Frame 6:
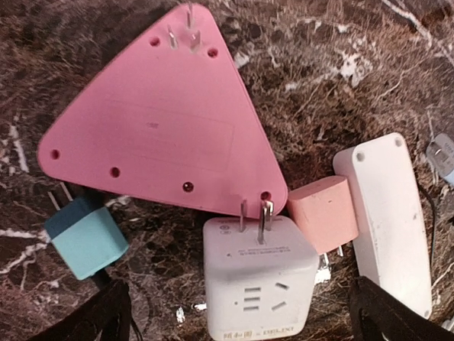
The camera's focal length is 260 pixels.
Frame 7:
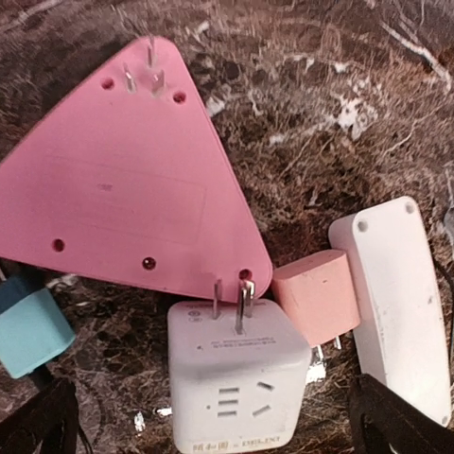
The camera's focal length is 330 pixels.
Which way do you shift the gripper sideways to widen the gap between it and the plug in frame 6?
Right
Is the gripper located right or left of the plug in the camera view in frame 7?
Right
